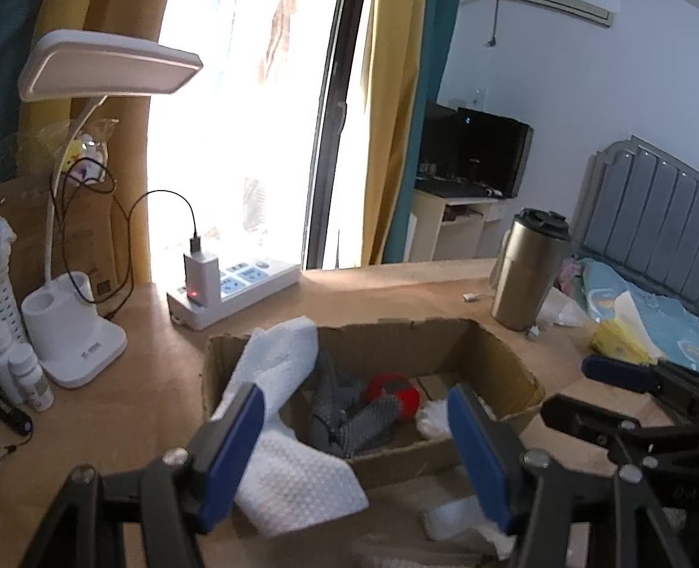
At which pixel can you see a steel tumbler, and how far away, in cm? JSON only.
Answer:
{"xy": [528, 273], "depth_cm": 41.4}

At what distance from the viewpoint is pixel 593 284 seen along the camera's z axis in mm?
1328

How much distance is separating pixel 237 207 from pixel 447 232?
938 mm

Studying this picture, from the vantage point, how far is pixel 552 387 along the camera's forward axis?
0.350 meters

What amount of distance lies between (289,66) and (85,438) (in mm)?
1647

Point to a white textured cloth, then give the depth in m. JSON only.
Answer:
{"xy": [297, 480], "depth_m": 0.155}

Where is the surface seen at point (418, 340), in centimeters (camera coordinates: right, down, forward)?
(6.7, 5.5, 32.4)

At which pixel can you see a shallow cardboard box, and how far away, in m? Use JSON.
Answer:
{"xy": [500, 360], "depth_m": 0.303}

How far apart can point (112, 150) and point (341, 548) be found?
0.547 m

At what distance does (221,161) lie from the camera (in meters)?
1.227

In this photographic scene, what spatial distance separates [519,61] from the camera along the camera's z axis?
162.8cm

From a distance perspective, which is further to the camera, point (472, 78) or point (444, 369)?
point (472, 78)

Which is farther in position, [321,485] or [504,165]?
[504,165]

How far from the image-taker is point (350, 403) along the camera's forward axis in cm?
27.5

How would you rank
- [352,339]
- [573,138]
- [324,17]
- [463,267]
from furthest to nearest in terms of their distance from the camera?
[573,138], [324,17], [463,267], [352,339]

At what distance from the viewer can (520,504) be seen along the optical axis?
0.059 meters

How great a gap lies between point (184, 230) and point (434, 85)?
1.369 metres

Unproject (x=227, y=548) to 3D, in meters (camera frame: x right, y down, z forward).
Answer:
(-0.082, 0.172, 0.165)

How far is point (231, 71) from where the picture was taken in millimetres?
1195

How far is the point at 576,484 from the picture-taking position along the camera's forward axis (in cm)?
6.1

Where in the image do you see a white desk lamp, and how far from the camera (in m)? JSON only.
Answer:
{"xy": [76, 335], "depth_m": 0.273}
